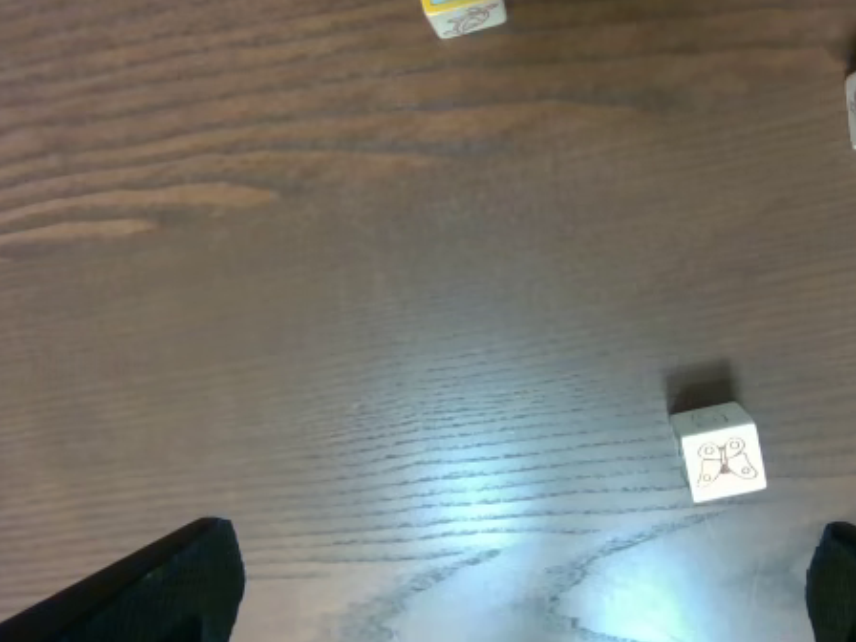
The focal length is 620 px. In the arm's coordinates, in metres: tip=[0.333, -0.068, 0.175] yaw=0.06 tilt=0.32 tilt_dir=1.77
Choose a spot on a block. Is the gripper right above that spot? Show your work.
Block: at (715, 428)
Going straight down, the gripper lands at: (536, 352)
Gap right in the picture ≈ 0.073 m
Gap up in the picture ≈ -0.023 m
Picture right, in the arm's axes = (cos(yaw), sin(yaw)) = (cos(0.06), sin(0.06)) = (0.998, 0.060)
Picture up, in the arm's axes = (-sin(yaw), cos(yaw)) = (-0.060, 0.998)
Move = gap right × picture right + gap up × picture up = 0.073 × (0.998, 0.060) + (-0.023) × (-0.060, 0.998) = (0.074, -0.019) m
Target = tip + move = (0.333, -0.068) + (0.074, -0.019) = (0.407, -0.087) m
Length of the move = √(0.074² + (-0.019)²) = 0.076 m
Lined up (within 0.02 m)? 0.076 ≥ 0.02, so no
